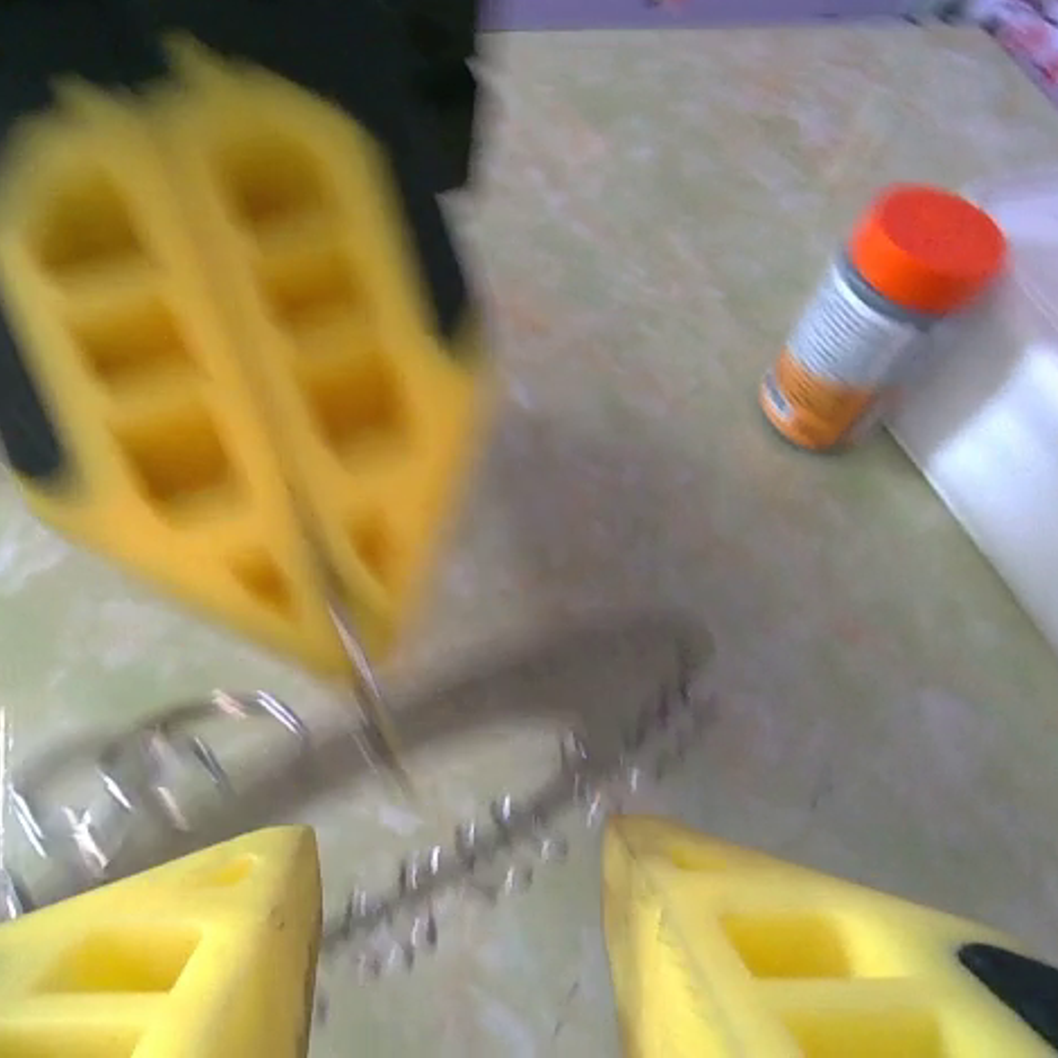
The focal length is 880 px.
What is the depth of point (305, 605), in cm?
9.1
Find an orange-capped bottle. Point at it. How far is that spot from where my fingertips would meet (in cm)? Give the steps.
Where the fingertips would meet: pixel (460, 862), depth ≈ 9.3 cm
Orange-capped bottle: pixel (926, 247), depth ≈ 31.6 cm
Ahead = object depth − fingertip depth = 31.6 − 9.3 = 22.3 cm
Right of the fingertips ≈ 17.3 cm
Down from the fingertips ≈ -13.5 cm
Distance = √(ahead² + right² + down²) = √(22.3² + 17.3² + (-13.5)²) = 31.3 cm
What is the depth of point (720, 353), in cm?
42.9
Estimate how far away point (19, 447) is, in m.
0.086
